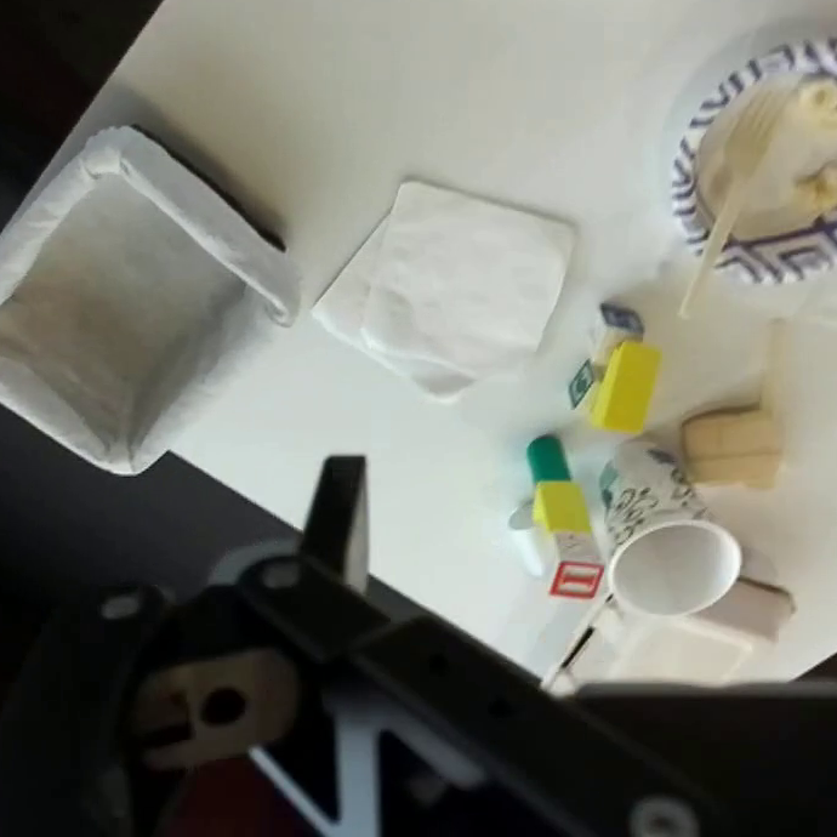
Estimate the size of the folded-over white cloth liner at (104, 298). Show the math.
Actual size ≈ 14.5 cm
Edges: (17, 217), (210, 395)
Size in pixels = √((210 - 17)² + (395 - 217)²) = 263 px
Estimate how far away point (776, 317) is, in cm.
62.7
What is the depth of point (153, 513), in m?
0.999
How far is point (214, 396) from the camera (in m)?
0.548
